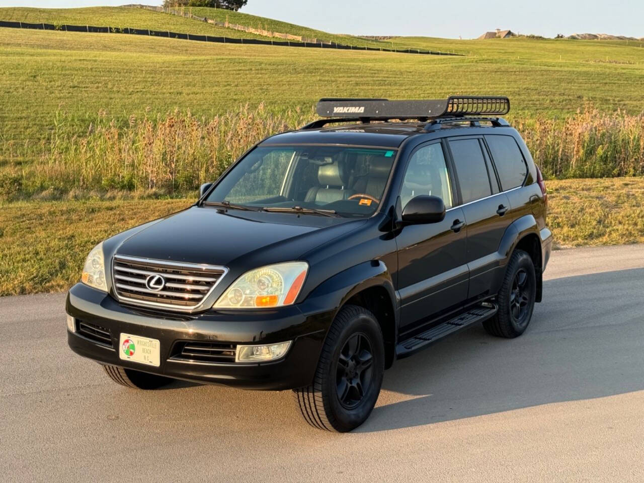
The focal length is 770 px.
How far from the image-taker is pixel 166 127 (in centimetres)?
1408

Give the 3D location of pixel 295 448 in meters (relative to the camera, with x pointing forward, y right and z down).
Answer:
(4.35, -0.15, 1.16)

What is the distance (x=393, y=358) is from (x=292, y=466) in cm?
118

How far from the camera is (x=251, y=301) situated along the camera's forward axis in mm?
4211

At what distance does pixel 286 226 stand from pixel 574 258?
608 centimetres

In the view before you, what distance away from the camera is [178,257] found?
4.37 m

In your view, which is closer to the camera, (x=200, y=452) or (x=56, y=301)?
(x=200, y=452)

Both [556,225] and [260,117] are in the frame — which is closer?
[556,225]

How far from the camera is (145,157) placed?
14.3 m

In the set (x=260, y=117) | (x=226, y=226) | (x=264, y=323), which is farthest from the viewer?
(x=260, y=117)

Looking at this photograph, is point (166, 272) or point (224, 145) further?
point (224, 145)

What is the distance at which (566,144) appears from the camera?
57.3ft

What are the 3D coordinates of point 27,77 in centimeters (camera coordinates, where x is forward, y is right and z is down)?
(3594, -1368, -760)

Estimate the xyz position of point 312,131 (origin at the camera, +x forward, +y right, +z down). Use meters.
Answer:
(6.16, -0.07, -0.88)

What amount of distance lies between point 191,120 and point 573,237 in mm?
7473

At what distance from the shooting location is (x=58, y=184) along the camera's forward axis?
565 inches

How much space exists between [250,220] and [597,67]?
60479mm

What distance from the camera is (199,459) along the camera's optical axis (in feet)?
13.7

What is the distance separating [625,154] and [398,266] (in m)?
14.3

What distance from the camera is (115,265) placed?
15.0 ft

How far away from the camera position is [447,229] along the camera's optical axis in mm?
5590

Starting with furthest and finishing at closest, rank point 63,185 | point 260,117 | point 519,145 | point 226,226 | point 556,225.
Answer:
point 260,117 → point 63,185 → point 556,225 → point 519,145 → point 226,226

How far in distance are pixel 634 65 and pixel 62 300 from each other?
218 ft
